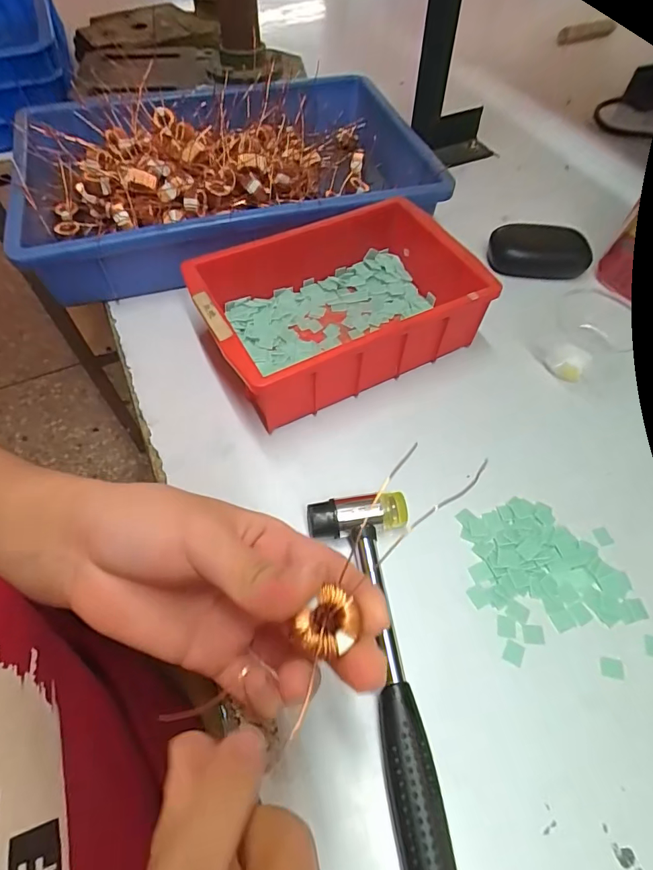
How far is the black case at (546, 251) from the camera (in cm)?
41.4
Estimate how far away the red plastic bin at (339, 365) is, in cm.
34.3
